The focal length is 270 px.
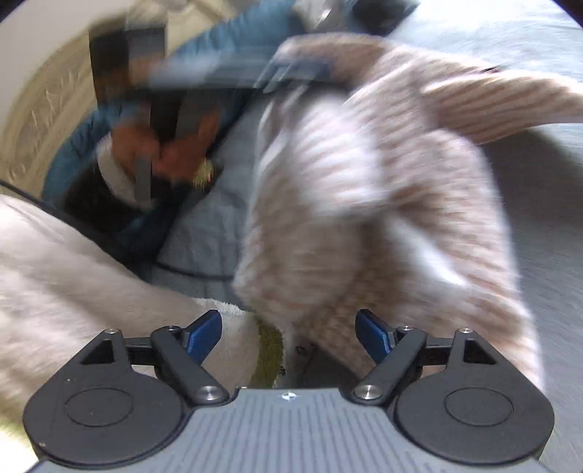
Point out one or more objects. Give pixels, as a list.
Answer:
- sweater (383,203)

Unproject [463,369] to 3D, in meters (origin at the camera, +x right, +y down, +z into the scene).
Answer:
(0.050, 0.035, 0.061)

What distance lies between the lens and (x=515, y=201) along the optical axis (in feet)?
0.599

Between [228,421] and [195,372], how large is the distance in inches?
0.88

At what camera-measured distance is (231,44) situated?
2.179 feet

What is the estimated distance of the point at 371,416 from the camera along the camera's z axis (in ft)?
0.169

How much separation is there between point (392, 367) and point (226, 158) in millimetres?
674

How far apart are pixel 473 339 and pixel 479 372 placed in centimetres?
2.2

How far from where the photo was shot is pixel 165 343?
8.0 cm

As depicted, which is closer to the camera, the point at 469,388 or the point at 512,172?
the point at 469,388

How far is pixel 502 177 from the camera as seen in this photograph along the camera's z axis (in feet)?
0.648

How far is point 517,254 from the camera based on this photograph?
16.9 centimetres

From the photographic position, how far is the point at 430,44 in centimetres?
33.5

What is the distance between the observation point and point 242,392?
61 millimetres

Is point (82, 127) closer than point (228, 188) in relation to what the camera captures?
No

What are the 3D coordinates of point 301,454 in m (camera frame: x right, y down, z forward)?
(0.002, 0.040, 0.042)

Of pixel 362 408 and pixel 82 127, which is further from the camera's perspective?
pixel 82 127

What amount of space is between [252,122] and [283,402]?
701mm
